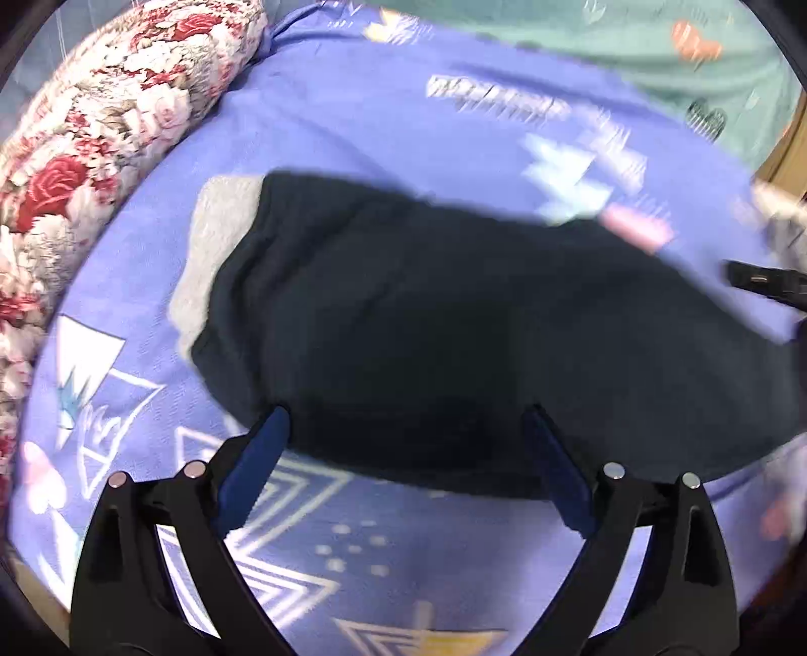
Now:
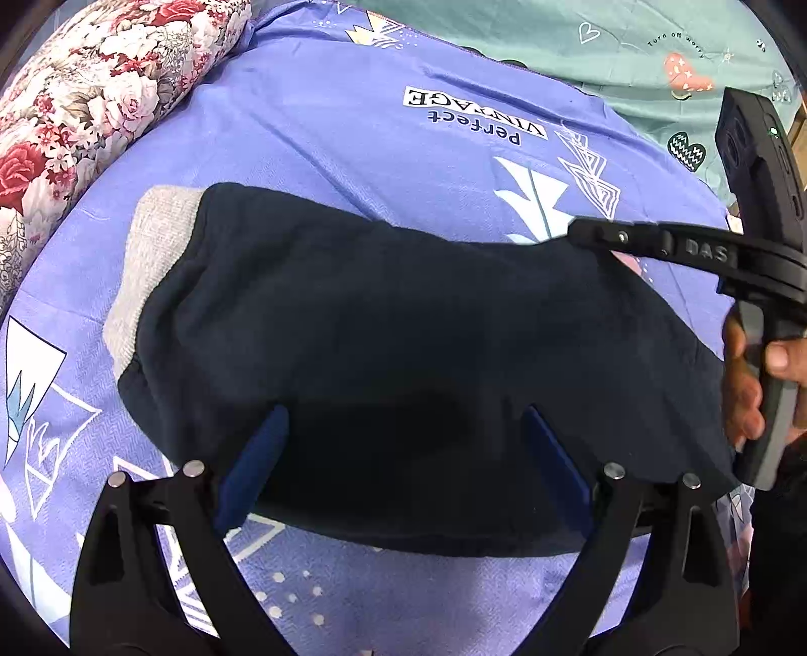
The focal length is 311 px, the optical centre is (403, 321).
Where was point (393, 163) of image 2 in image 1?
[429, 146]
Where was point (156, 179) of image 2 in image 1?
[206, 175]
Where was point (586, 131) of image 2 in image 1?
[607, 105]
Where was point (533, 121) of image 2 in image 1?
[556, 97]
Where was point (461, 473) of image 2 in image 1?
[518, 411]
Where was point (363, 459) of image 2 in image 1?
[428, 400]
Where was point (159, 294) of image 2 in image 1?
[231, 265]
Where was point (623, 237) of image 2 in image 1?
moved
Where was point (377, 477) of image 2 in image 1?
[441, 416]
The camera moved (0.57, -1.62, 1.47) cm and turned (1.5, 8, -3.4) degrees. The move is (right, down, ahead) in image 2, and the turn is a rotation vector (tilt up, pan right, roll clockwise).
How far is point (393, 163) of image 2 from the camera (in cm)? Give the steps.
Match in image 1: (429, 146)
Lens distortion: too large to triangulate
Estimated depth ≈ 22.5 cm
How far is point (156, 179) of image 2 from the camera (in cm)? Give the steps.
Match in image 1: (206, 175)
Lens distortion: too large to triangulate
Estimated depth ≈ 17.7 cm
